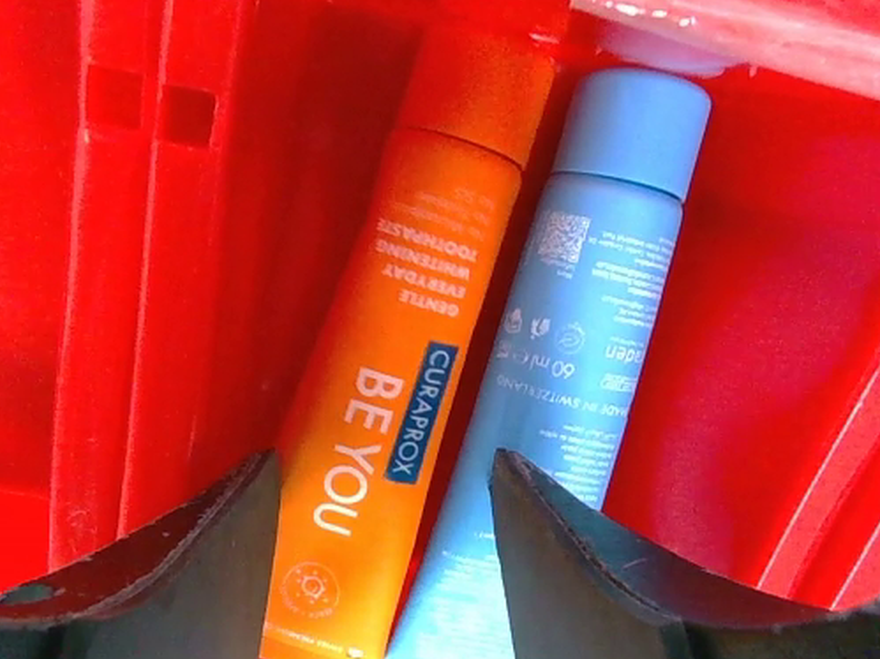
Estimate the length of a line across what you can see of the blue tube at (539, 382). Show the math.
Real span ~ 3.2 cm
Edge pixels: (489, 366), (627, 412)
Apparent span = sqrt((627 - 489)**2 + (412 - 366)**2) = 145 px
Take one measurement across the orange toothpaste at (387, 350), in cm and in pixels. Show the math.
Real span ~ 2.9 cm
Edge pixels: (323, 332), (458, 371)
Apparent span = sqrt((458 - 323)**2 + (371 - 332)**2) = 141 px
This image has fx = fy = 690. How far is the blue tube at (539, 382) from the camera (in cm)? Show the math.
Distance from the camera = focal length * real span / apparent span = 690 * 3.2 / 145 = 15.2 cm
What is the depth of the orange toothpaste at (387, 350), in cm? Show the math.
Distance from the camera = focal length * real span / apparent span = 690 * 2.9 / 141 = 14.2 cm
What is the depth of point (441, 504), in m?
0.167
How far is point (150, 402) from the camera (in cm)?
10.4
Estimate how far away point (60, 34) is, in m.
0.150
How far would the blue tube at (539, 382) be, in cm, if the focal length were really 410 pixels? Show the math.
Distance from the camera = focal length * real span / apparent span = 410 * 3.2 / 145 = 9.0 cm
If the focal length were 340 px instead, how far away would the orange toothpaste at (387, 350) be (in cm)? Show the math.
Distance from the camera = focal length * real span / apparent span = 340 * 2.9 / 141 = 7.0 cm
